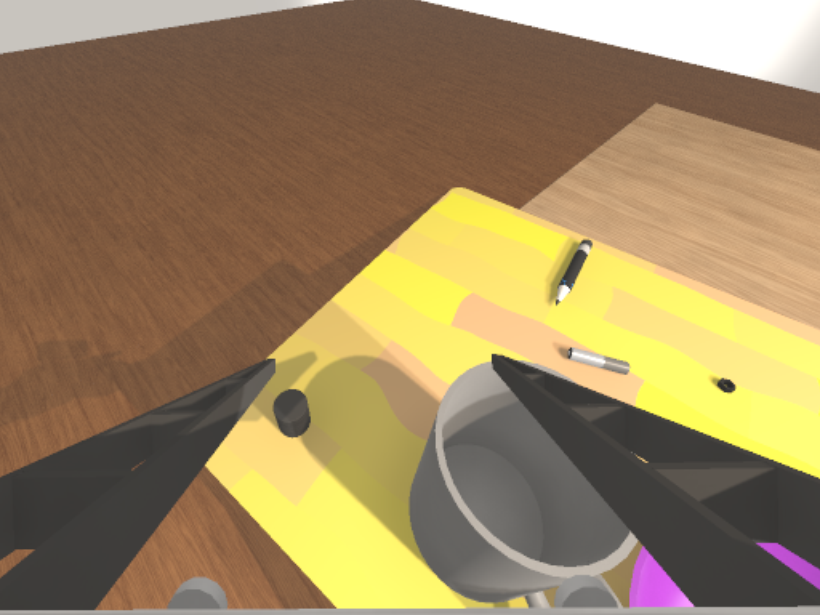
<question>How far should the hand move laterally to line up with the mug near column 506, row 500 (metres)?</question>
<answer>Right by 0.079 metres.</answer>
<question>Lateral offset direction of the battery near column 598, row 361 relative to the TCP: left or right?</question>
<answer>Right.</answer>
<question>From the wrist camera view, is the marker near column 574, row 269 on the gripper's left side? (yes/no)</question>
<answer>No.</answer>
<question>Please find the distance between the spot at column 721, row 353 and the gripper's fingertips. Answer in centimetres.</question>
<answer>Approximately 34.4 centimetres.</answer>
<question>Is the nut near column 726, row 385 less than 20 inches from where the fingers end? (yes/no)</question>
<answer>Yes.</answer>
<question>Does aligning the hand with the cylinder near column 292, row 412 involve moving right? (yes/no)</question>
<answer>No.</answer>
